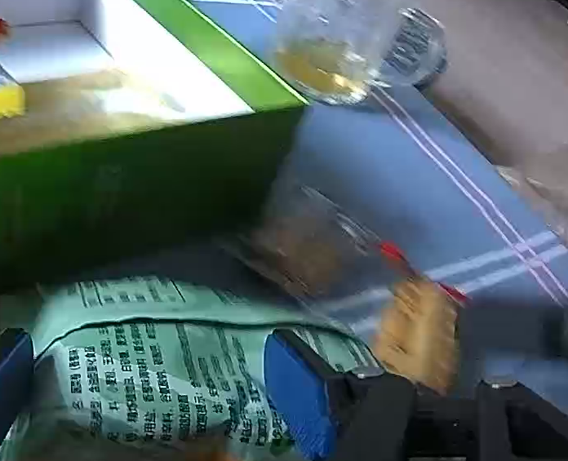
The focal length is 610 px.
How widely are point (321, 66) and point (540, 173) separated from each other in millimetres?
253

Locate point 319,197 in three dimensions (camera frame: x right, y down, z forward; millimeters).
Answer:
(17, -15, 286)

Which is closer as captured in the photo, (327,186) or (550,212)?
(327,186)

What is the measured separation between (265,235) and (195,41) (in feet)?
0.356

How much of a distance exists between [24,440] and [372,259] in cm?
20.8

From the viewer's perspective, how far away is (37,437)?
0.409ft

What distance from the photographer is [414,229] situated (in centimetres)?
34.0

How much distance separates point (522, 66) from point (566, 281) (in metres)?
2.547

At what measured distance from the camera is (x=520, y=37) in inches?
116.11

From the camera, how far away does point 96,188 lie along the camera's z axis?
0.204 m

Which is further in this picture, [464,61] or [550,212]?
[464,61]

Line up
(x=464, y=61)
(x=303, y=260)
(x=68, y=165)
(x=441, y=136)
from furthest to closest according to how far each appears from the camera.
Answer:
(x=464, y=61), (x=441, y=136), (x=303, y=260), (x=68, y=165)

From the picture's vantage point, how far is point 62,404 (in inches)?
4.93

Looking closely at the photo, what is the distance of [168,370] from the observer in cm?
13.9

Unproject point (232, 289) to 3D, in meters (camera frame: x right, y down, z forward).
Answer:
(-0.022, 0.025, 0.259)

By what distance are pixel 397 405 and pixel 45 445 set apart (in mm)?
80

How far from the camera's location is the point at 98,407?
12.7 cm

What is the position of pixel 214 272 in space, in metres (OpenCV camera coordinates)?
(-0.030, 0.018, 0.263)

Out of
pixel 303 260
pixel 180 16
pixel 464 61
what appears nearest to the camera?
pixel 303 260

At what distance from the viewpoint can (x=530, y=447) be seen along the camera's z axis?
0.088 m

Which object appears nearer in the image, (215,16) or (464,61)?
(215,16)

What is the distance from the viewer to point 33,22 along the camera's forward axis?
35.6 centimetres
